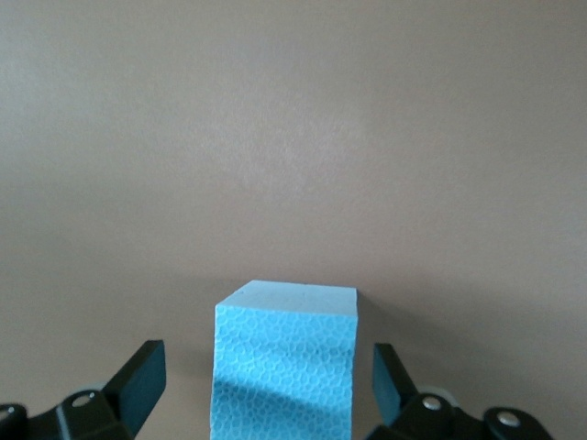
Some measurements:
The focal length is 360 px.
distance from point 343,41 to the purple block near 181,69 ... No purple block in view.
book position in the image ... Book not found.
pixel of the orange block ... Orange block not found.
